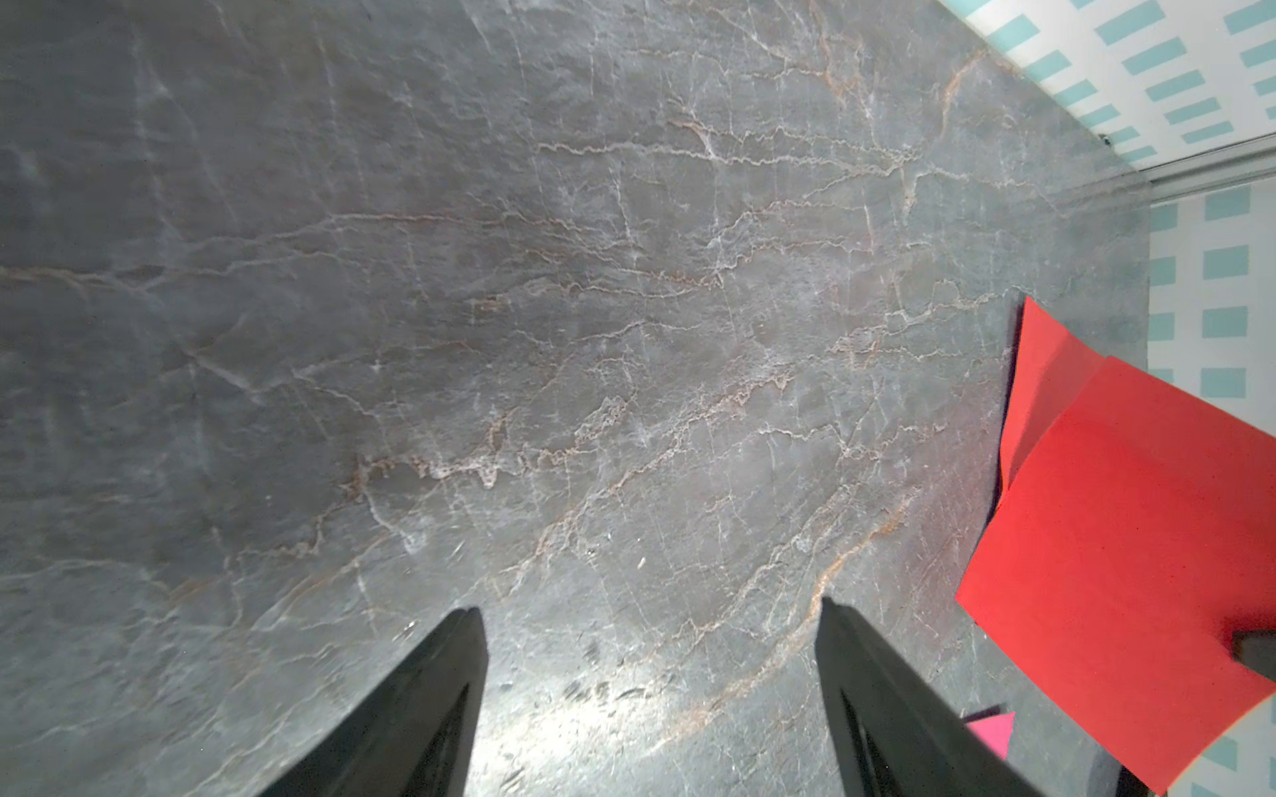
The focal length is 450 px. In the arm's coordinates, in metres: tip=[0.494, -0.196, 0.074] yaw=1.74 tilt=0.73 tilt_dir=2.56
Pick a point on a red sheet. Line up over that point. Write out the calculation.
Red sheet: pixel (1123, 566)
Where the gripper would land: (553, 561)
Error right in the image: about 0.305 m
Error up in the image: about -0.037 m
Image right, in the arm's axes = (cos(yaw), sin(yaw)) = (cos(1.74), sin(1.74)) = (-0.168, 0.986)
Image up, in the arm's axes = (-sin(yaw), cos(yaw)) = (-0.986, -0.168)
Move = error right * image right + error up * image up = 0.305 * (-0.168, 0.986) + (-0.037) * (-0.986, -0.168) = (-0.015, 0.307) m
Goal = tip + move = (0.494, -0.196) + (-0.015, 0.307) = (0.479, 0.111) m
Length of the move = sqrt((-0.015)^2 + 0.307^2) = 0.307 m
Already lined up (within 0.02 m)? 0.307 >= 0.02, so no
